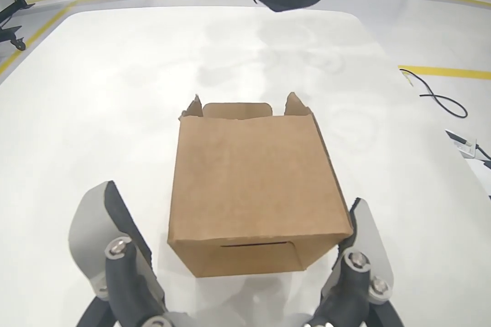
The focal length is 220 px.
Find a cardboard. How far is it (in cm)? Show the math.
Location: (257, 200)
Edge pixels: (172, 188), (337, 181)
Apparent size = sqrt((337 - 172)^2 + (188 - 181)^2) = 165 px
Actual size ≈ 7.4 cm
Distance = focal length * actual size / apparent size = 220 * 7.4 / 165 = 9.9 cm
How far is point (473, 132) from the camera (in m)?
1.046
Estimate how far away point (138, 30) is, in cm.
37.2
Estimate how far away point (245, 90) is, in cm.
27.8
